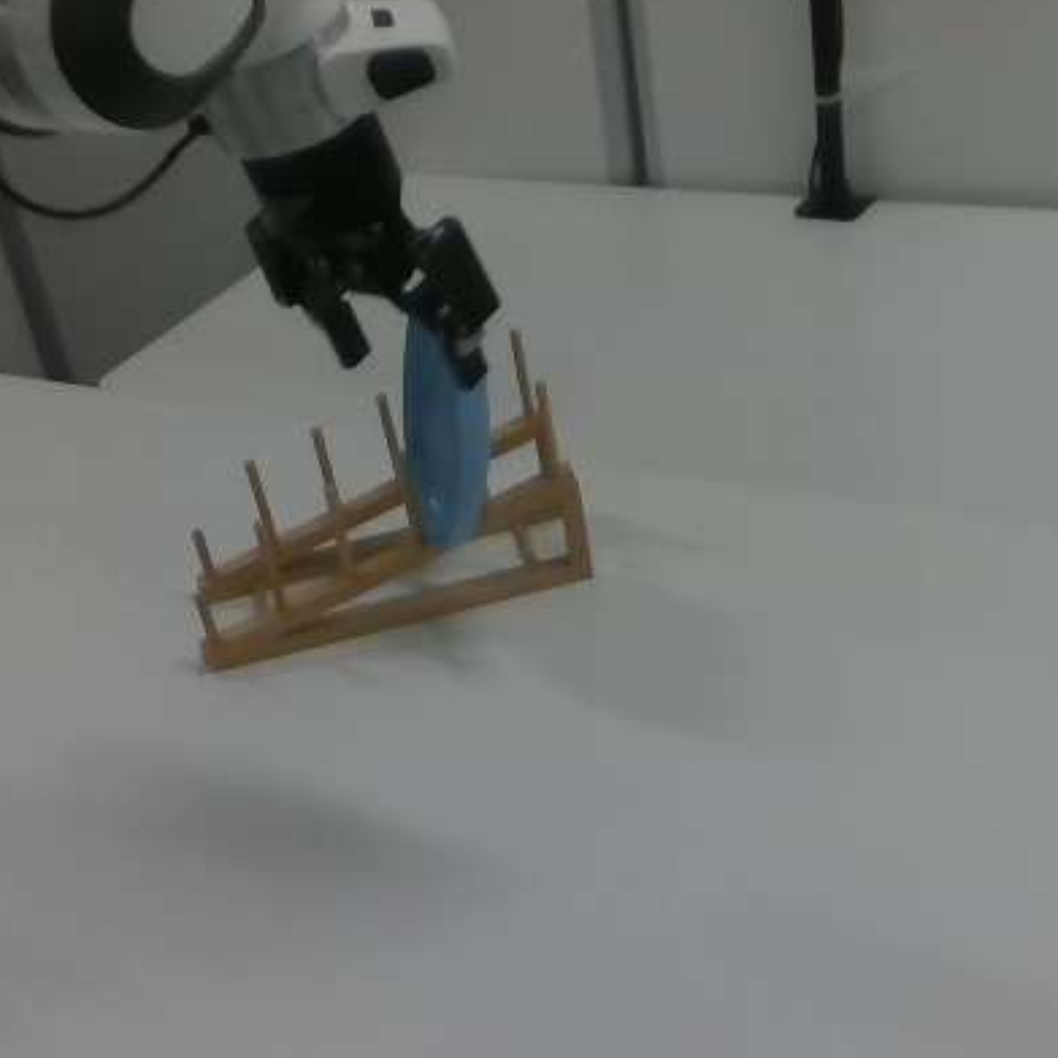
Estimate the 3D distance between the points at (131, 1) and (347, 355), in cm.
31.1
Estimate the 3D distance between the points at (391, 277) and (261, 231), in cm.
9.0
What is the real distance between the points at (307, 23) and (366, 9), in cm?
5.5
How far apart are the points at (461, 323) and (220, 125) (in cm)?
15.9
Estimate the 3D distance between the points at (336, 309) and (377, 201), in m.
0.118
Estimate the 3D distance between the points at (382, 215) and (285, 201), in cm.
5.1
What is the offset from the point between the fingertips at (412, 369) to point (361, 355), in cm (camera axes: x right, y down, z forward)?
-3.4, -1.1, 2.5
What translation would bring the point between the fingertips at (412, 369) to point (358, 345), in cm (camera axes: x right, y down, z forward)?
-3.5, -1.7, 2.1
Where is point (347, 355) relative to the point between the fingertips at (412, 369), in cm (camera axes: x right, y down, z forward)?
-4.0, -1.0, 1.5
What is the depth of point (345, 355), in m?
0.972
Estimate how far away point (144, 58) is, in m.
0.700
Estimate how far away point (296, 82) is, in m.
0.796
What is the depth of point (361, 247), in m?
0.883
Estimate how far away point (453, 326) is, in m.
0.894
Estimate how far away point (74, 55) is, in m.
0.691
